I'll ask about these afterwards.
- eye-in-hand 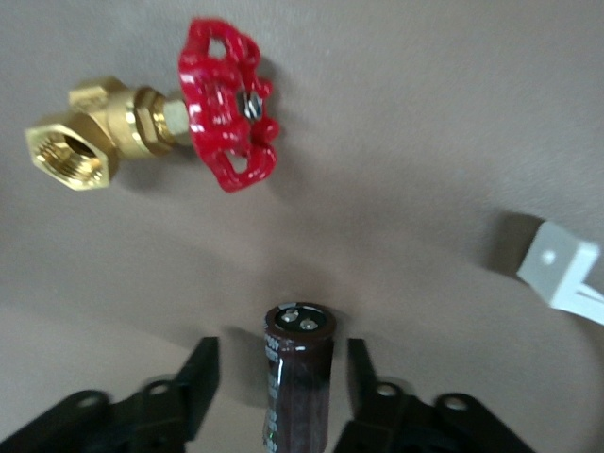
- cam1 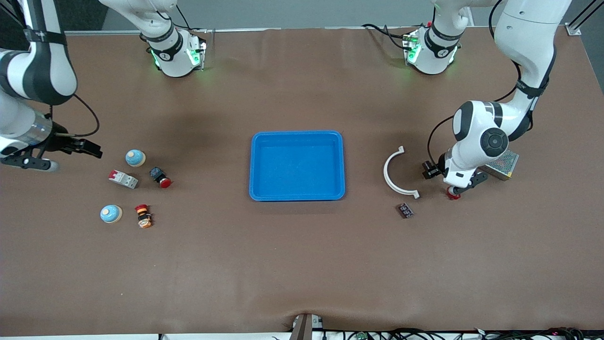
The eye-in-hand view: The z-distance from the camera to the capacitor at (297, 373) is 13.6 cm.
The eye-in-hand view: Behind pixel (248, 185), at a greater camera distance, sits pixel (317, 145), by 2.9 cm.
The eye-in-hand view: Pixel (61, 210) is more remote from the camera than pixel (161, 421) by 6.3 cm.
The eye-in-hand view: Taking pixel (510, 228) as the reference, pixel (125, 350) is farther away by 2.7 cm.
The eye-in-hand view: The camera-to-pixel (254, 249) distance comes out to 15.5 cm.
